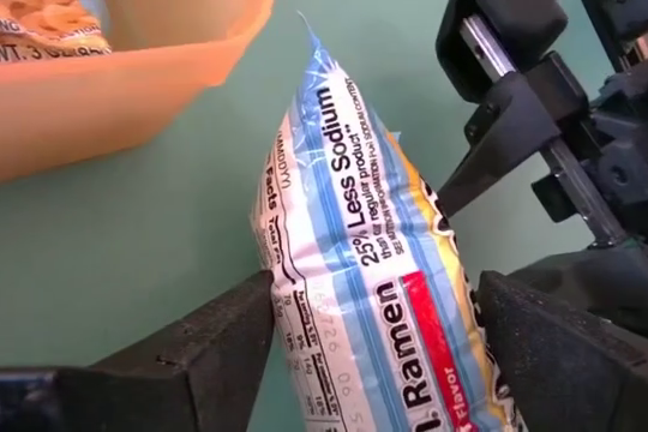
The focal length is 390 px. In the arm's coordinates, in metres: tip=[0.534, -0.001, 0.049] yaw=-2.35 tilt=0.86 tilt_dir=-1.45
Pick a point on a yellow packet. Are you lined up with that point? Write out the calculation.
Yellow packet: pixel (27, 41)
Going straight down, the gripper lands at: (380, 287)
Gap right in the picture ≈ -0.088 m
Gap up in the picture ≈ 0.048 m
Picture right, in the arm's axes = (cos(yaw), sin(yaw)) = (cos(-2.35), sin(-2.35)) = (-0.703, -0.711)
Picture up, in the arm's axes = (-sin(yaw), cos(yaw)) = (0.711, -0.703)
Move = gap right × picture right + gap up × picture up = -0.088 × (-0.703, -0.711) + 0.048 × (0.711, -0.703) = (0.096, 0.029) m
Target = tip + move = (0.534, -0.001) + (0.096, 0.029) = (0.630, 0.028) m
Length of the move = √(0.096² + 0.029²) = 0.100 m
Lined up (within 0.02 m)? 0.100 ≥ 0.02, so no
